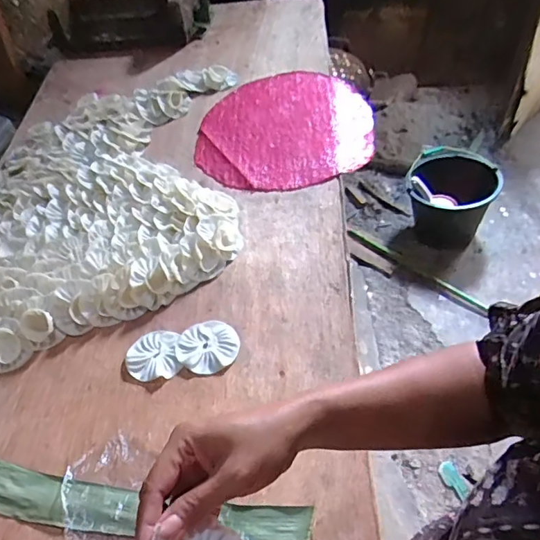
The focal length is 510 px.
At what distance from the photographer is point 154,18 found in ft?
3.833

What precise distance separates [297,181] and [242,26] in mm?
565

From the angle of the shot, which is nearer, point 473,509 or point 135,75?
point 473,509

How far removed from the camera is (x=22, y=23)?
1.396m

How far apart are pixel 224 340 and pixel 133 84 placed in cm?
76.0

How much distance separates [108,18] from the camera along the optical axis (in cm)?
120.3

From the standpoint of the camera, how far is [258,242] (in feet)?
2.583

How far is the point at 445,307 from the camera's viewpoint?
1.845 meters

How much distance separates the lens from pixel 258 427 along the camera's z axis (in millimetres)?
340

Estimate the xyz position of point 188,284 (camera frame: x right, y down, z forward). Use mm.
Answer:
(-119, 22, 728)

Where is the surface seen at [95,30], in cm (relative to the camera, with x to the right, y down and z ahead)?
(-41.2, -56.1, 121.9)

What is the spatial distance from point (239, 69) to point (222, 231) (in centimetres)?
59.5

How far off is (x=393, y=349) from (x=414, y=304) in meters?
0.205

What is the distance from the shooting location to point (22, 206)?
2.734ft

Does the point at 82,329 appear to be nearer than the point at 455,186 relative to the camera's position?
Yes

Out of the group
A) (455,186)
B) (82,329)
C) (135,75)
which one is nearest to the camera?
(82,329)

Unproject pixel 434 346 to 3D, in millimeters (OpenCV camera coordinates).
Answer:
(560, 266, 1748)

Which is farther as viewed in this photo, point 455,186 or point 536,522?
point 455,186

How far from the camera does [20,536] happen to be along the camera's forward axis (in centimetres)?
50.1

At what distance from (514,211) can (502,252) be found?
0.209 m

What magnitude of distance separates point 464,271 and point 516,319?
1654 mm

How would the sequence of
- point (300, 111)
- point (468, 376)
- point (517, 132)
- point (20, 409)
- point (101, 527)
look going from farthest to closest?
1. point (517, 132)
2. point (300, 111)
3. point (20, 409)
4. point (101, 527)
5. point (468, 376)

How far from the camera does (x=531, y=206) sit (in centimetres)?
212.3
